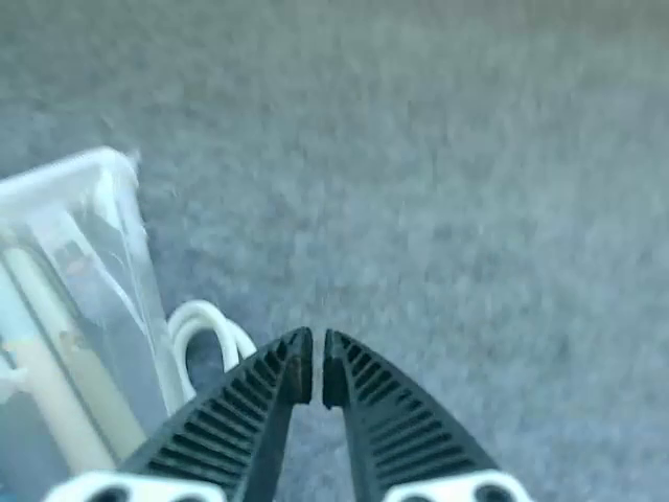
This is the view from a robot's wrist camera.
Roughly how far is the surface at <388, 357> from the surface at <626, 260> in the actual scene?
Measured in 3D, the distance from the surface at <388, 357> to the surface at <626, 260> is 12.2 cm.
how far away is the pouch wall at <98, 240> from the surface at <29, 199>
Straight-line distance, the surface at <29, 199> to the pouch wall at <98, 240>: 3.9 cm.
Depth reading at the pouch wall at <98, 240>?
The estimated depth of the pouch wall at <98, 240> from the camera is 21.7 cm.
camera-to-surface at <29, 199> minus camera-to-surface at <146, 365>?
In this image, the surface at <29, 199> is behind the surface at <146, 365> by roughly 3.4 cm.
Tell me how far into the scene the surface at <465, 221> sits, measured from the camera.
Relative to the camera, the surface at <465, 221> sits at a depth of 22.8 cm.
